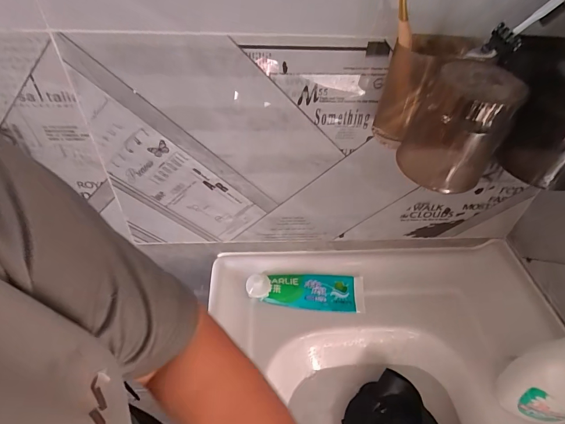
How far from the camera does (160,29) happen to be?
1.045 ft

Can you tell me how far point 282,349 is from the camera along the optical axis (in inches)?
19.26

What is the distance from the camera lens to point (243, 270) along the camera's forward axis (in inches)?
21.13

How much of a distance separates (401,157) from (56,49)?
13.92 inches

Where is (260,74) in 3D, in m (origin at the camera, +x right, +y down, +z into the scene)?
(-0.022, -0.142, 0.358)

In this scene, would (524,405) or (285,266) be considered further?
(285,266)

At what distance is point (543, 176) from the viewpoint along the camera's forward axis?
321 mm

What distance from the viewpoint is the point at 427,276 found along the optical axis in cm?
55.7

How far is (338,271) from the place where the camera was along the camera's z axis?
547 mm

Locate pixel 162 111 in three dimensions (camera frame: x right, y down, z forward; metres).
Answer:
(-0.133, -0.111, 0.380)

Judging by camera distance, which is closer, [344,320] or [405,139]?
[405,139]

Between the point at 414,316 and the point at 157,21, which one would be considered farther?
the point at 414,316

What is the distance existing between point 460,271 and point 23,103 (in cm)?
63.7

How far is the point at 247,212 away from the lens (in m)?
0.493

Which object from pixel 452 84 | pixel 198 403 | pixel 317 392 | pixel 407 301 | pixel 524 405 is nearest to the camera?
pixel 452 84

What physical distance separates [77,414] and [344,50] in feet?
1.154

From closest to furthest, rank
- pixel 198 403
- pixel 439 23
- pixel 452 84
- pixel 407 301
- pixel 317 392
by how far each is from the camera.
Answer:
pixel 452 84, pixel 198 403, pixel 439 23, pixel 317 392, pixel 407 301

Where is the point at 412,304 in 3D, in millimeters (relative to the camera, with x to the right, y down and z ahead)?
(201, 142, 532)

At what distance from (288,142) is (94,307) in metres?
0.274

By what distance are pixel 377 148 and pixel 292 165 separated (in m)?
0.106

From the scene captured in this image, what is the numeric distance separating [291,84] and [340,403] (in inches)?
16.59

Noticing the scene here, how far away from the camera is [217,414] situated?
29.8 centimetres

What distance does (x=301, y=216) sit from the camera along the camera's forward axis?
1.646 feet
